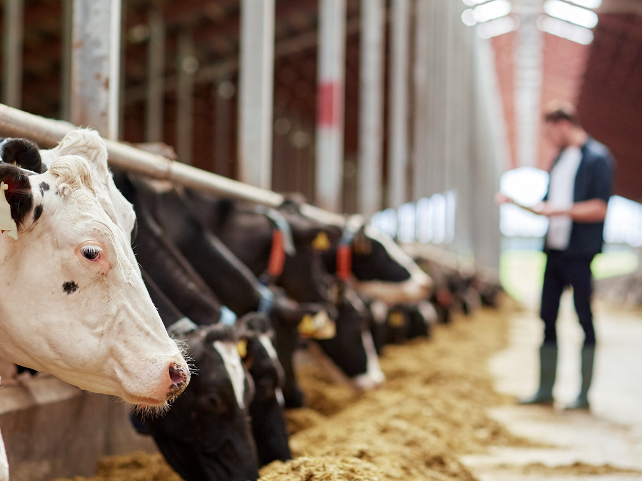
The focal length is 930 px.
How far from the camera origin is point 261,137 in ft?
21.1

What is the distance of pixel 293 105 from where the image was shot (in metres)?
28.1

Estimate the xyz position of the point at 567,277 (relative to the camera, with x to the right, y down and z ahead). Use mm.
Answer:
(1568, 234, 5978)

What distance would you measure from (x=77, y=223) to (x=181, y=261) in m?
1.40

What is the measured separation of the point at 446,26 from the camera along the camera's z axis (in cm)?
1924

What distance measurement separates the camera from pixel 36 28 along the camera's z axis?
59.2 ft

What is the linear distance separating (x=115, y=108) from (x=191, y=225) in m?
0.67

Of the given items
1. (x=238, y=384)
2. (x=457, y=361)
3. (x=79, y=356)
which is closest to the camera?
(x=79, y=356)

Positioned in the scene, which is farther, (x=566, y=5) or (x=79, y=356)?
(x=566, y=5)

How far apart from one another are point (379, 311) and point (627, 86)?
27813 millimetres

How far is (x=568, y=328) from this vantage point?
1751 cm

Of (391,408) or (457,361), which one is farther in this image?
(457,361)

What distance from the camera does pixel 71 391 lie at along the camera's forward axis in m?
3.19

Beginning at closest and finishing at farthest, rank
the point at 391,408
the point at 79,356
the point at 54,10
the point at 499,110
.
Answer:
the point at 79,356
the point at 391,408
the point at 54,10
the point at 499,110

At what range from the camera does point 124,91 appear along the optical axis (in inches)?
862

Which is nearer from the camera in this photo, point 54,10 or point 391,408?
point 391,408

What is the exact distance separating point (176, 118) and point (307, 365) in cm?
2051

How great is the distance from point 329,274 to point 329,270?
0.07 m

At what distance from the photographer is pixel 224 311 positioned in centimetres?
339

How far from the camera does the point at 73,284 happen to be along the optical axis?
205 cm

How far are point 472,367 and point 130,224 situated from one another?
5.96 metres

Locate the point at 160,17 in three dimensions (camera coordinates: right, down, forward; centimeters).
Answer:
(-327, -454, 1873)

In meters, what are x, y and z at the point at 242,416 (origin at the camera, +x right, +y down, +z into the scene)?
(-0.25, 0.57, 3.01)
